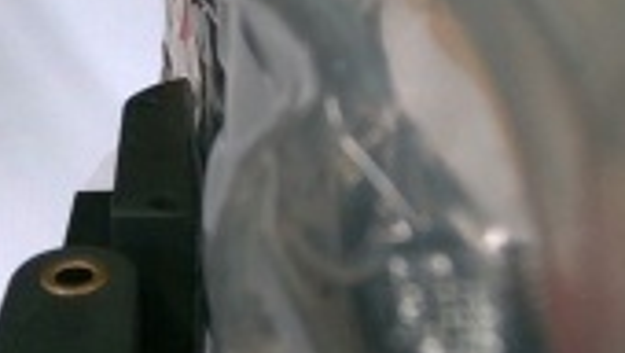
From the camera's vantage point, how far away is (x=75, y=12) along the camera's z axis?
0.522 metres

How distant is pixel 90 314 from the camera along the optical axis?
0.065m

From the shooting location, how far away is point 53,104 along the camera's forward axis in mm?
469

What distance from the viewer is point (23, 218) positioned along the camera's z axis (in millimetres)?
416

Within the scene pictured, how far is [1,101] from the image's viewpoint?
463mm
